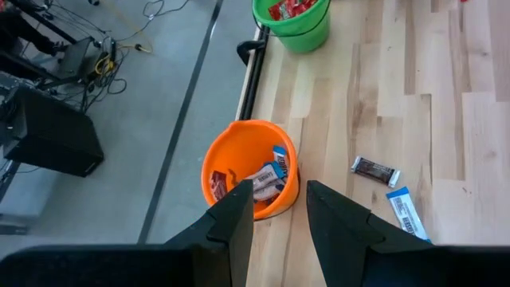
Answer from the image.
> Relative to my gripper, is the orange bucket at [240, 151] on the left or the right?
Left
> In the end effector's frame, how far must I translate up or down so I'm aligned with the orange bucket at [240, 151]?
125 millimetres down
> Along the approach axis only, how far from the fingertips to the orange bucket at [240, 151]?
About 368 millimetres
